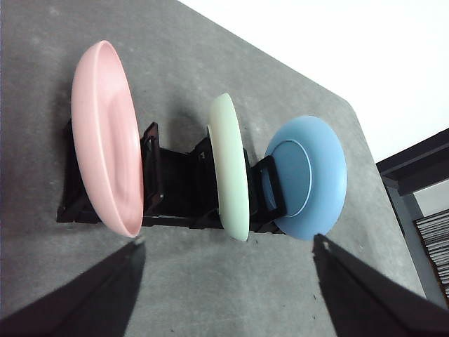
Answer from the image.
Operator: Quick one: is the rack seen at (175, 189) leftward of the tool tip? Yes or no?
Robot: Yes.
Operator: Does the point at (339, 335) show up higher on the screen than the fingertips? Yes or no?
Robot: No.
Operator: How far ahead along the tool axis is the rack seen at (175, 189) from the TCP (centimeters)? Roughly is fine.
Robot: ~32 cm.
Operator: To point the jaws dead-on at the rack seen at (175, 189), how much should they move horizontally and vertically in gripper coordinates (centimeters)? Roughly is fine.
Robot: Left 8 cm / down 12 cm.
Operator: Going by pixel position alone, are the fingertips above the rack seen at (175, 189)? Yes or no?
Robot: No.
